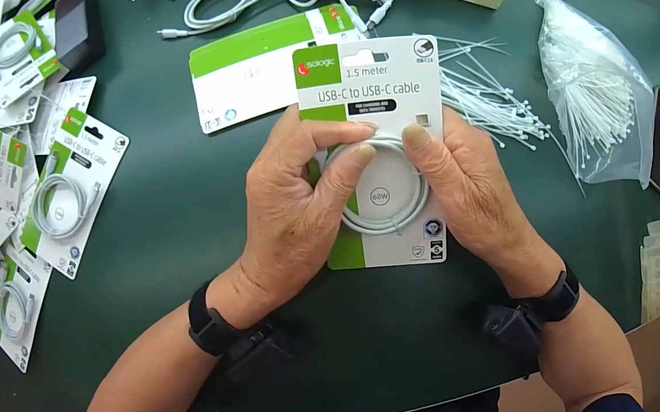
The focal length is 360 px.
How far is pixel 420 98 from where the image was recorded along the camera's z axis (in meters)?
0.237

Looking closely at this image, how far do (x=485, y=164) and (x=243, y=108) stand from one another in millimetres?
238

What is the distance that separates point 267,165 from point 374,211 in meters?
0.092

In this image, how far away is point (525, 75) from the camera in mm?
351

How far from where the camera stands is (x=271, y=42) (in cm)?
35.4

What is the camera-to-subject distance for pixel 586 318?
24.8 centimetres

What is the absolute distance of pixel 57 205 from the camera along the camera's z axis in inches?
13.22

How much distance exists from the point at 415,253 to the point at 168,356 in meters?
0.220

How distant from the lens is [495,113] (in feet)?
1.106

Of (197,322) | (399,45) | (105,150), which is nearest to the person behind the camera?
(399,45)

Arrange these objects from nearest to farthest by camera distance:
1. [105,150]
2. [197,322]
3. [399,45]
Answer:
[399,45] → [197,322] → [105,150]

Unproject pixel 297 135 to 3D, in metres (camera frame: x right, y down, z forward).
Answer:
(-0.021, -0.045, 0.225)

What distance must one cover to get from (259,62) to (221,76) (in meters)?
0.043

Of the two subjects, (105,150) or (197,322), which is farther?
(105,150)

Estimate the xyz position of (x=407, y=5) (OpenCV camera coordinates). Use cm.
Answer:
(8.6, -24.2, 37.1)

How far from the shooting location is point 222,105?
0.347 meters

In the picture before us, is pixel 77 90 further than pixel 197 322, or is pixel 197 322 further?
pixel 77 90

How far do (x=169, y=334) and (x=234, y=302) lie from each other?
0.240 ft

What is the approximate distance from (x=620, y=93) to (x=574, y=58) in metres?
0.086

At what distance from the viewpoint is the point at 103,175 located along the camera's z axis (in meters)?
0.344

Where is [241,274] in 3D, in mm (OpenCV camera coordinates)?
(-67, 50, 258)

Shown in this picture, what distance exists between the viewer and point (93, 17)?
0.367 meters

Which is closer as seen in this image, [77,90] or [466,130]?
[466,130]
